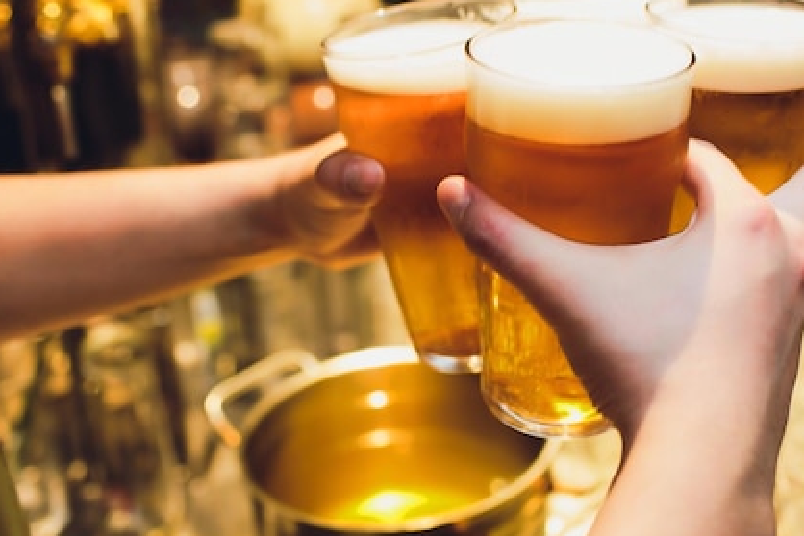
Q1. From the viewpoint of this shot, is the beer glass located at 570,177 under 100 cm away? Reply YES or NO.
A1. YES

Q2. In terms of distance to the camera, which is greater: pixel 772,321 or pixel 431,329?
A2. pixel 431,329

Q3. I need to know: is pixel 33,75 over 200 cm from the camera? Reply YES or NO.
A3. NO

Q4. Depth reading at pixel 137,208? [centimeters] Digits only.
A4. 73.9

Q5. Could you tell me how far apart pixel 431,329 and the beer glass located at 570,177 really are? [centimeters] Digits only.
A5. 13.5

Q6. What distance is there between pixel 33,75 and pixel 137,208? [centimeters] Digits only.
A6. 11.7

